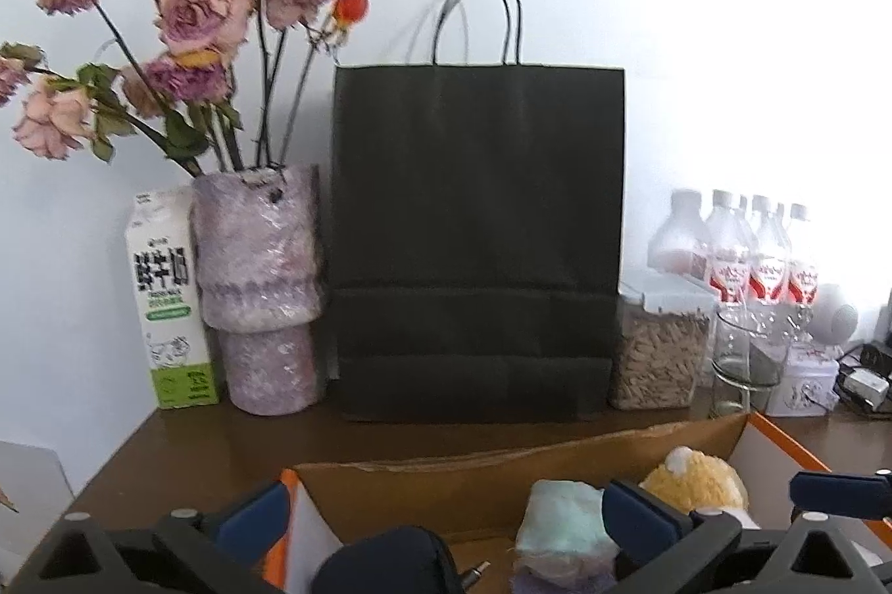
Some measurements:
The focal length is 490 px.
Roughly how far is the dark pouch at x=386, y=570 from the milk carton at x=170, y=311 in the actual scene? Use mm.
About 379 millimeters, straight-line.
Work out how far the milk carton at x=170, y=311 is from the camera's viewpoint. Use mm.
The camera is 444 millimeters from the milk carton at x=170, y=311.
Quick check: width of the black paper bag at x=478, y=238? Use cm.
About 26 centimeters, judging by the image.
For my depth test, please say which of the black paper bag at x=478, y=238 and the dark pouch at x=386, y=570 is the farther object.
The black paper bag is further.
